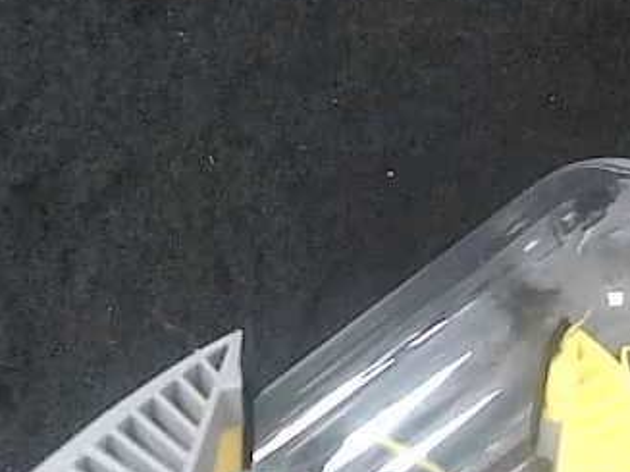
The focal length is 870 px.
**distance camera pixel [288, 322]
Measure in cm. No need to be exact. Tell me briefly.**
Seen from the camera, pixel [288, 322] lies at a depth of 17 centimetres.

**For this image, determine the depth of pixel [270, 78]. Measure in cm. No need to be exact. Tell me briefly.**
Seen from the camera, pixel [270, 78] lies at a depth of 17 centimetres.

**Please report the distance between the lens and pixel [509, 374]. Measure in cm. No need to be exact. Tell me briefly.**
The distance between the lens and pixel [509, 374] is 14 centimetres.

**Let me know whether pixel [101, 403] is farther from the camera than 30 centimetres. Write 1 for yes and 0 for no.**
0

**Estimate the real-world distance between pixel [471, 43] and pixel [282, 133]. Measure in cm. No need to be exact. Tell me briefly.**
The distance from pixel [471, 43] to pixel [282, 133] is 4 centimetres.

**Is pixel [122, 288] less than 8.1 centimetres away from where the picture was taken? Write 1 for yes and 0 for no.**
0

